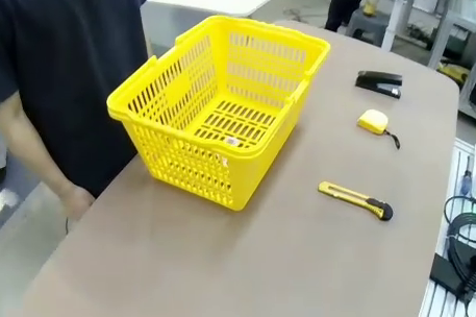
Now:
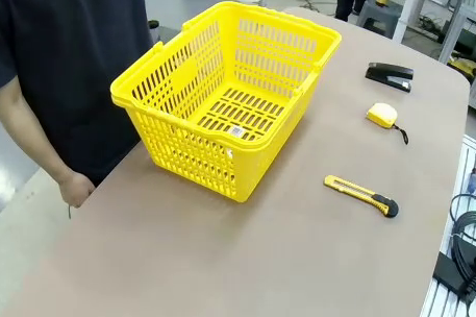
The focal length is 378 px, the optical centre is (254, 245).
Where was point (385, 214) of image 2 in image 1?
[380, 217]
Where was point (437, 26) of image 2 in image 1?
[425, 34]
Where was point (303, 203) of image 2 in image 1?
[299, 210]
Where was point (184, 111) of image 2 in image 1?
[179, 123]
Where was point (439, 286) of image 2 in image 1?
[436, 287]
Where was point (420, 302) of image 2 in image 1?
[418, 304]
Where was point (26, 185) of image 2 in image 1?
[24, 203]
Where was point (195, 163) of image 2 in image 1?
[191, 173]
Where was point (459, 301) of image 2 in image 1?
[458, 301]
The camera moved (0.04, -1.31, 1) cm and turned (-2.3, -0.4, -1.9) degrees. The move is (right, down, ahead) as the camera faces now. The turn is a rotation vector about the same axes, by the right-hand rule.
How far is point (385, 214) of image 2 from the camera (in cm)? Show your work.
Same point in image 1: (380, 217)
Lens distortion: too large to triangulate
Depth: about 64.4 cm
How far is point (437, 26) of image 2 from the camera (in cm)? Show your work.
Same point in image 1: (425, 34)
Lens distortion: too large to triangulate
Depth: about 247.5 cm
